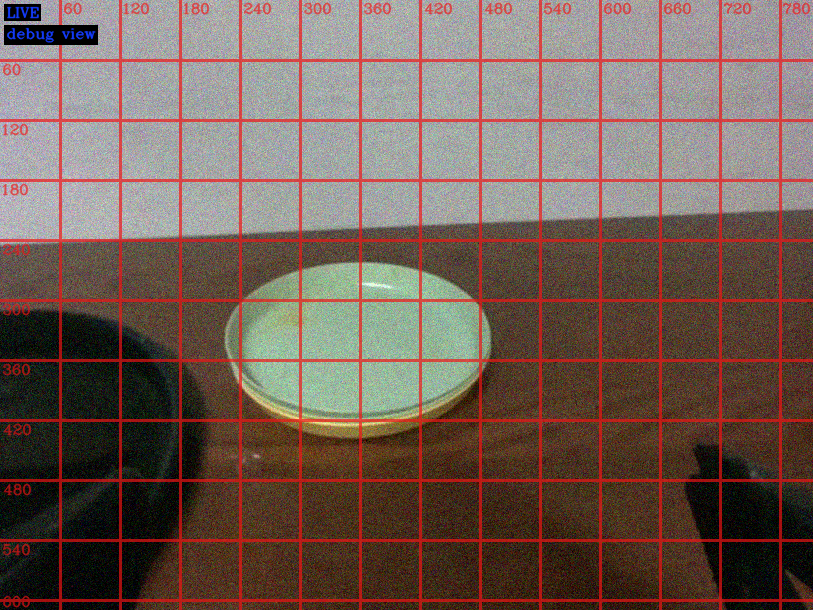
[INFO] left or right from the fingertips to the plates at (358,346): left
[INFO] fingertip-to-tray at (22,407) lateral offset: left 10.0 inches
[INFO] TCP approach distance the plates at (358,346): 11.2 inches
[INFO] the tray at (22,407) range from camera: 14.1 inches
